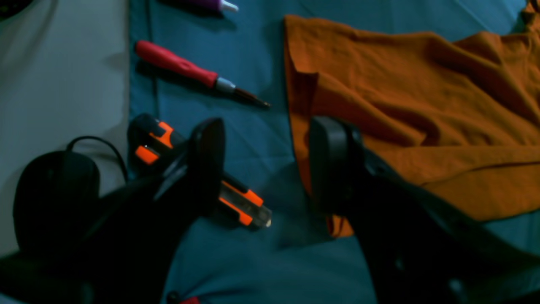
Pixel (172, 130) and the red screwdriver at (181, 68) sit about 6.4cm from each other.
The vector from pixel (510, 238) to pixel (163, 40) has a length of 45.7cm.
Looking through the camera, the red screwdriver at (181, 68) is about 22.7cm away.
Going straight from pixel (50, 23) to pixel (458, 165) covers 46.7cm.
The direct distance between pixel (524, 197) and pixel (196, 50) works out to 42.8cm.
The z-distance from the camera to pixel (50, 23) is 22.9cm.
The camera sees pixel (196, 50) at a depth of 24.6cm.
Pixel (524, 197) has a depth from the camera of 27.8cm.
